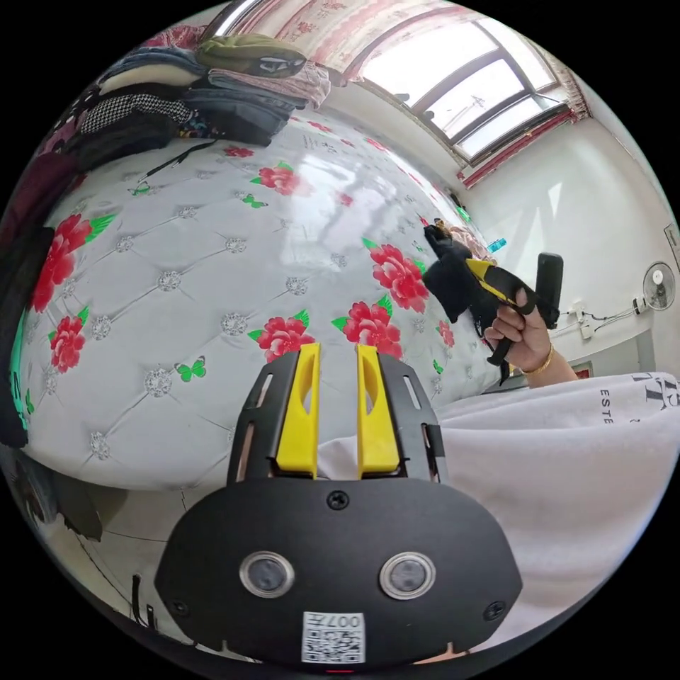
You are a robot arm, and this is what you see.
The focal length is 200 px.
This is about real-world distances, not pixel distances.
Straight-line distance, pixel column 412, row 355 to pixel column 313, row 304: 22 centimeters.
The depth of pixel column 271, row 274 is 28 centimeters.
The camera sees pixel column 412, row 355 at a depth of 39 centimeters.
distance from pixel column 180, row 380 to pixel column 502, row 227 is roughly 247 centimeters
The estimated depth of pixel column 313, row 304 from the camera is 30 centimeters.
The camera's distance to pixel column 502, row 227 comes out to 139 centimeters.
